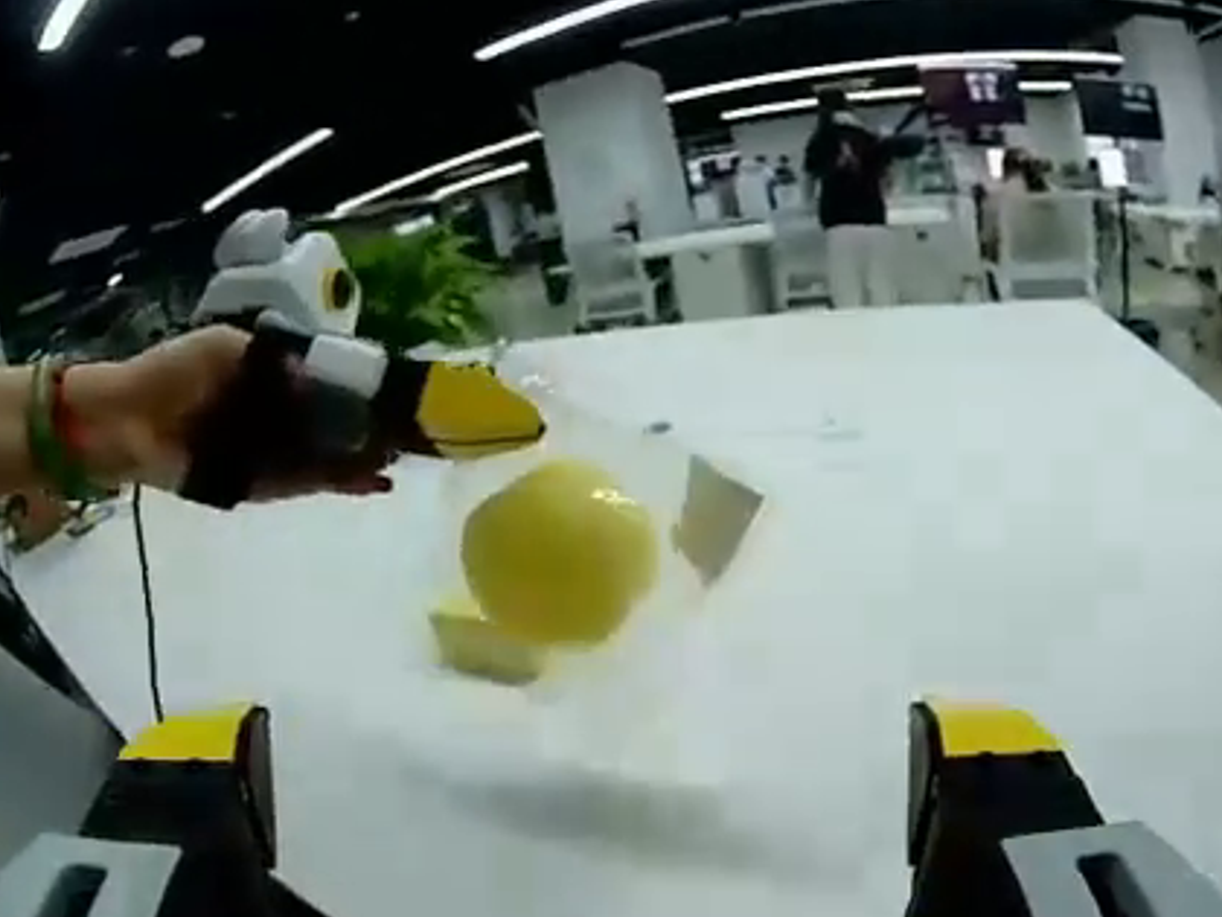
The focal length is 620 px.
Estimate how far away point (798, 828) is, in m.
0.23
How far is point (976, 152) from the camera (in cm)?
260.0
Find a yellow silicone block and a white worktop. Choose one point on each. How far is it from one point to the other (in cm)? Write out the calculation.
Yellow silicone block: at (557, 548), depth ≈ 23.3 cm
White worktop: at (1051, 513), depth ≈ 37.2 cm
Gap in the image plane ≈ 36.7 cm
Depth gap = 37.2 - 23.3 = 13.9 cm
Distance = √(gap in the image plane² + depth gap²) = √(36.7² + 13.9²) = 39.2 cm
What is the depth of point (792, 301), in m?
3.17
